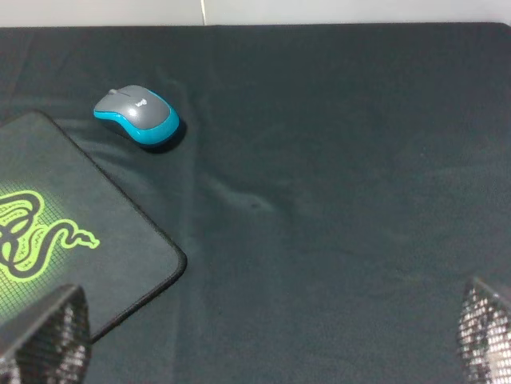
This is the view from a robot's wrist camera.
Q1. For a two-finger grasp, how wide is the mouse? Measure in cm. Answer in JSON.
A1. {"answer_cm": 5.3}

